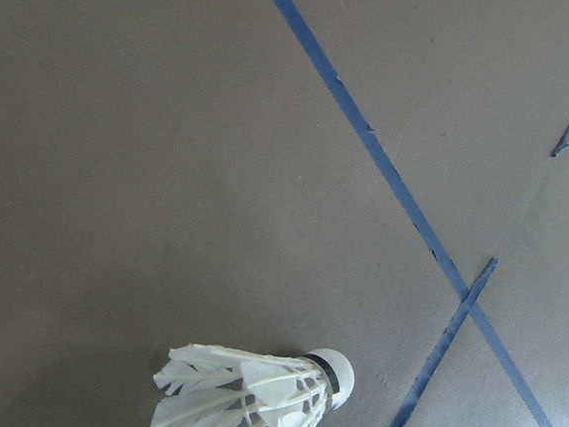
[request] In this photo, does the spot at (302, 160) lie less than 0.5 m from the point the shot was taken from? (Y/N)
[reply] Y.
[request] depth check: the spot at (512, 272) vs the spot at (121, 370), which is farther
Tell me briefly.
[reply] The more distant is the spot at (512, 272).
[request] At what distance from the camera does the spot at (197, 171) appear, in meters? Tell me briefly.
[reply] Somewhere near 0.201 m.
[request] Distance from the spot at (197, 171) to the spot at (302, 160), in meters? Tell me briefly.
[reply] It's about 0.056 m.
[request] Find the depth of the spot at (530, 177). (in meters) Tell me briefly.
[reply] The depth is 0.349 m.
[request] In the actual world, the spot at (512, 272) is how far from the spot at (121, 370), in meters? Tell me briefly.
[reply] About 0.274 m.
